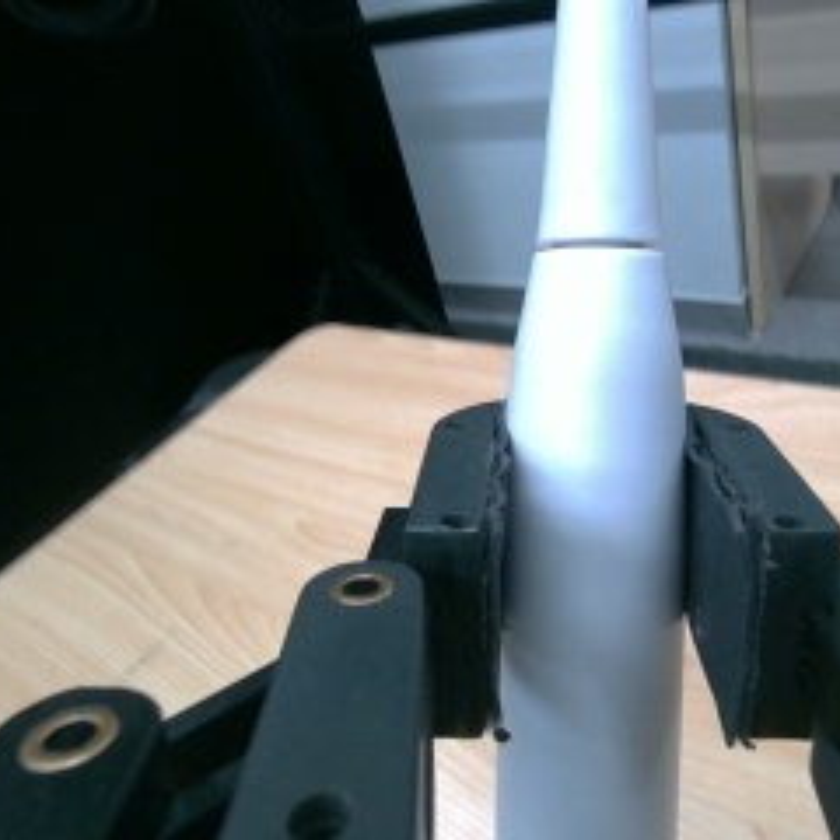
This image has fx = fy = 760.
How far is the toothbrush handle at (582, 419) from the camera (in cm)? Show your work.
Physical span: about 2.2 cm
Opposite edges: (504, 418), (683, 422)
Apparent span = sqrt((683 - 504)^2 + (422 - 418)^2) = 179 px
Distance = focal length * physical span / apparent span = 760 * 2.2 / 179 = 9.3 cm
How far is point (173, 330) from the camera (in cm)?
102.9
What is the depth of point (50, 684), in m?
0.362
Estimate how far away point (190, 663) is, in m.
0.352
